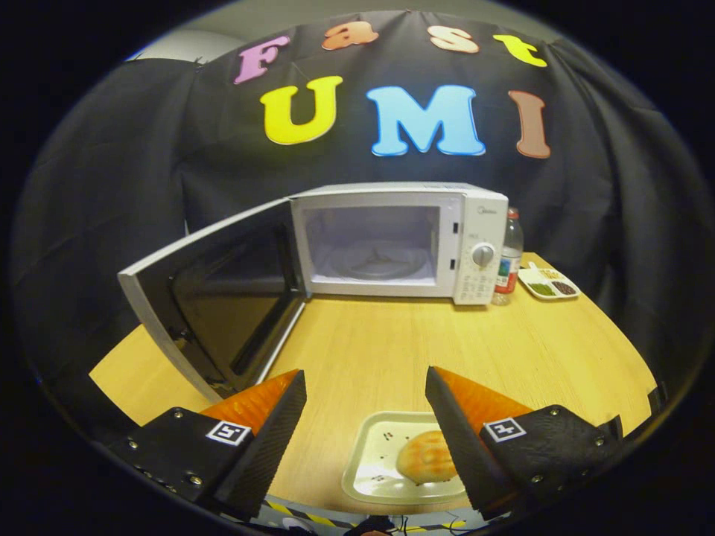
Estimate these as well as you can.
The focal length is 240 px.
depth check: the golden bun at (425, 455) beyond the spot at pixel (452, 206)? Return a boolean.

False

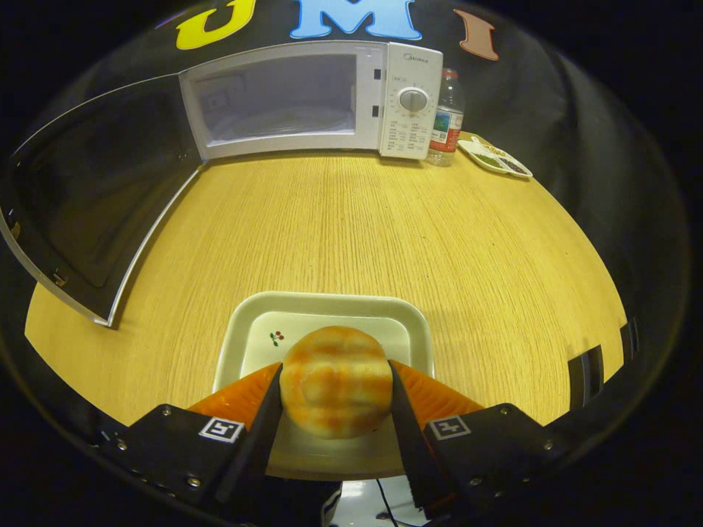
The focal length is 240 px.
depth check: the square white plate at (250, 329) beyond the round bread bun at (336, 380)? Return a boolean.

True

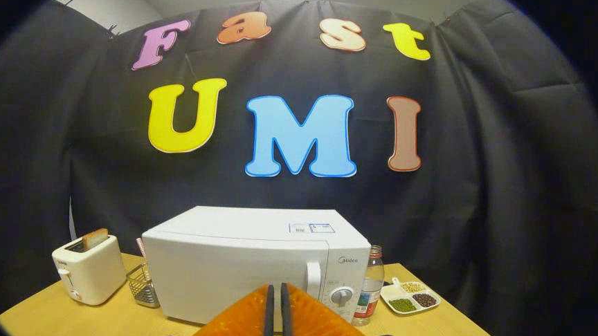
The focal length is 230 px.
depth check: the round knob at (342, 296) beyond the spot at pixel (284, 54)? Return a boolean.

False

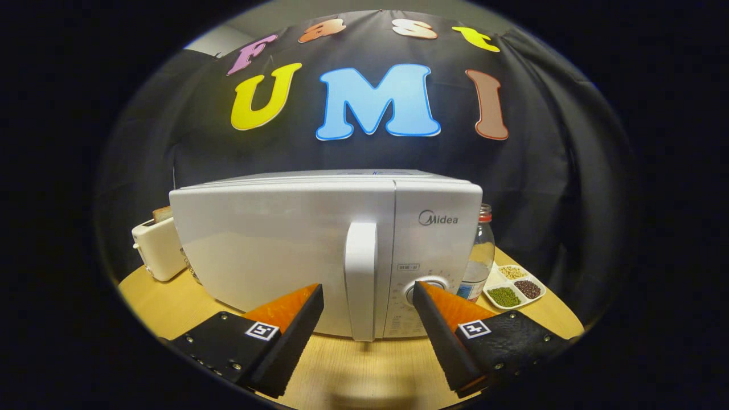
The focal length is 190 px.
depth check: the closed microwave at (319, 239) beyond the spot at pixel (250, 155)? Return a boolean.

False

